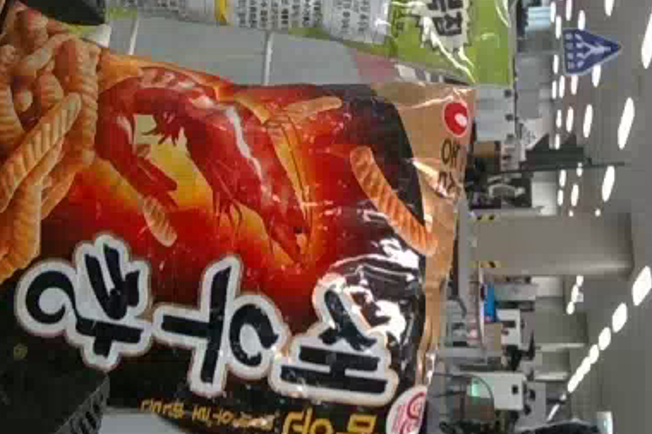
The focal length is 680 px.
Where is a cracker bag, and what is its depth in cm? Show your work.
Position in the image: (220, 242)
Endpoints: (121, 408), (185, 71)
Apparent size = √((185 - 121)² + (408 - 71)²) = 343 px
Physical size ≈ 12.5 cm
Depth = focal length × physical size / apparent size = 680 × 12.5 / 343 = 24.8 cm
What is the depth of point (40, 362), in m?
0.230
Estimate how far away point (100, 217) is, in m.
0.241
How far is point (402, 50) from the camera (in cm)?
31.9
